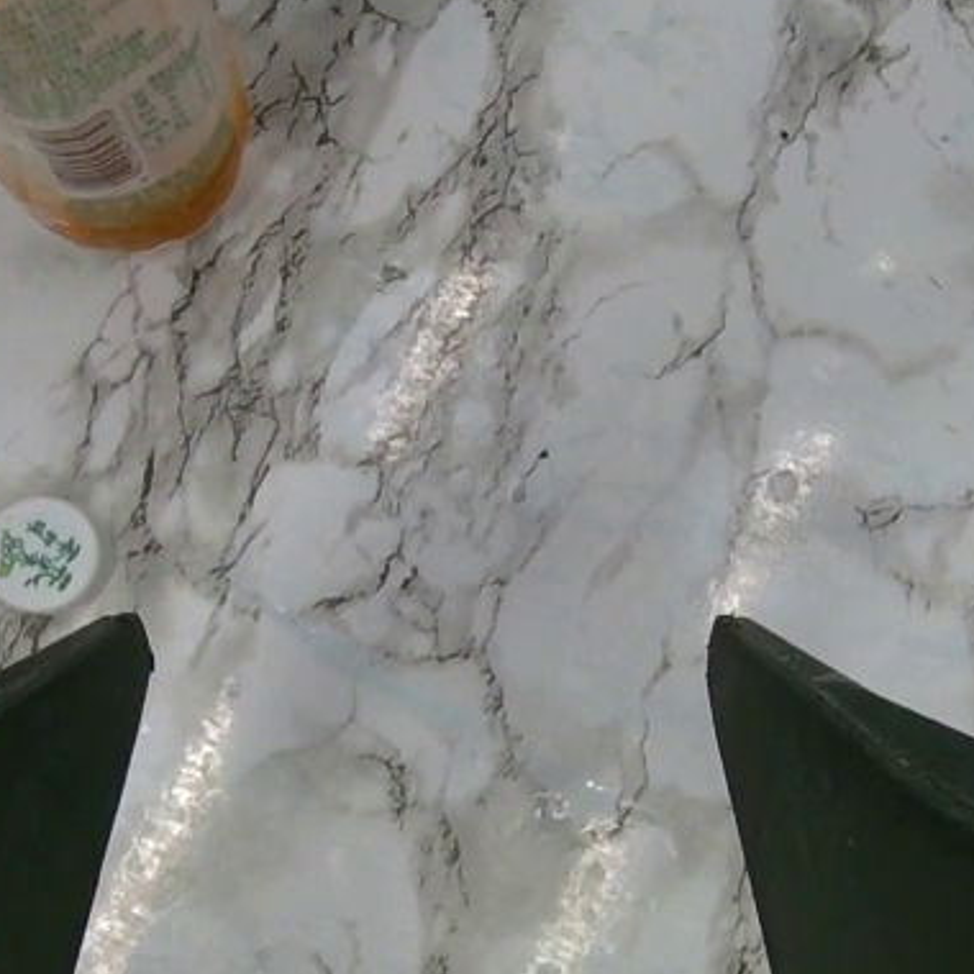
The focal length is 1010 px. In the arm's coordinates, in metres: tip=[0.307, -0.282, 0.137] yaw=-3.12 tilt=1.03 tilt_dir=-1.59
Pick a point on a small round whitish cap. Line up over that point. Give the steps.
Small round whitish cap: pixel (39, 552)
Where the gripper would land: (410, 656)
Offset right in the image ≈ -0.093 m
Offset up in the image ≈ 0.025 m
Image right, in the arm's axes = (cos(yaw), sin(yaw)) = (cos(-3.12), sin(-3.12)) = (-1.000, -0.022)
Image up, in the arm's axes = (-sin(yaw), cos(yaw)) = (0.022, -1.000)
Move = offset right · image right + offset up · image up = -0.093 · (-1.000, -0.022) + 0.025 · (0.022, -1.000) = (0.094, -0.023) m
Target = tip + move = (0.307, -0.282) + (0.094, -0.023) = (0.401, -0.305) m
Length of the move = √(0.094² + (-0.023)²) = 0.097 m
Lined up before moving (within 0.02 m)? 0.097 ≥ 0.02, so no
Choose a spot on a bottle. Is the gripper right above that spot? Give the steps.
Bottle: pixel (52, 8)
Where the gripper would land: (410, 656)
Offset right in the image ≈ -0.063 m
Offset up in the image ≈ 0.105 m
Image right, in the arm's axes = (cos(yaw), sin(yaw)) = (cos(-3.12), sin(-3.12)) = (-1.000, -0.022)
Image up, in the arm's axes = (-sin(yaw), cos(yaw)) = (0.022, -1.000)
Move = offset right · image right + offset up · image up = -0.063 · (-1.000, -0.022) + 0.105 · (0.022, -1.000) = (0.065, -0.104) m
Target = tip + move = (0.307, -0.282) + (0.065, -0.104) = (0.372, -0.386) m
Length of the move = √(0.065² + (-0.104)²) = 0.123 m
Lined up (within 0.02 m)? 0.123 ≥ 0.02, so no
